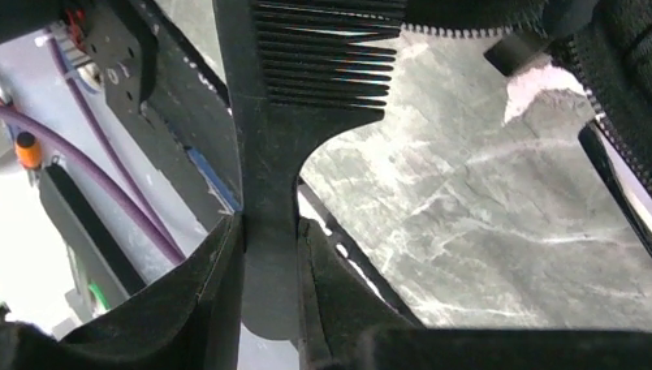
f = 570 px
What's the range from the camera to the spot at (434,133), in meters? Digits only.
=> 0.175
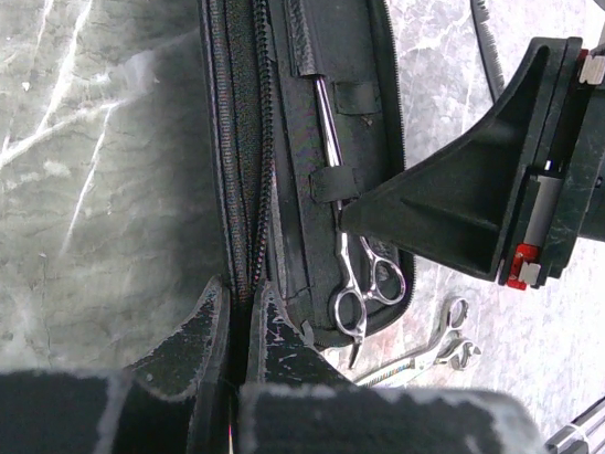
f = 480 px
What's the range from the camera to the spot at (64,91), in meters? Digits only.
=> 0.166
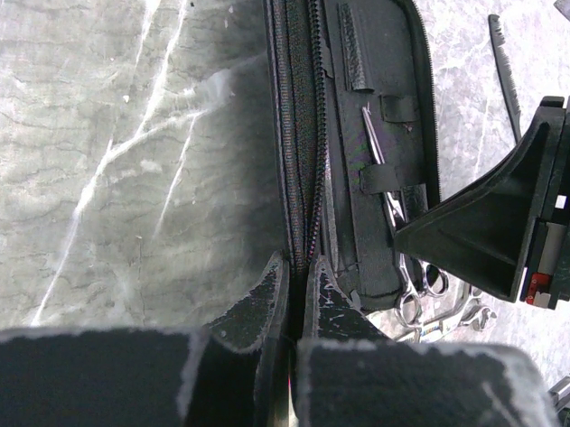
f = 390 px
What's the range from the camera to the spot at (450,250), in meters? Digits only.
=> 0.220
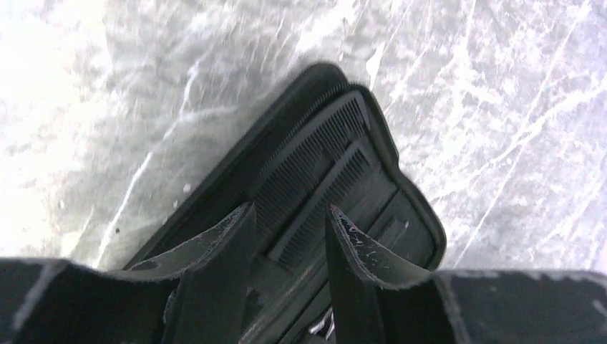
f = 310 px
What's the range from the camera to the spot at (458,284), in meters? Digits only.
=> 0.033
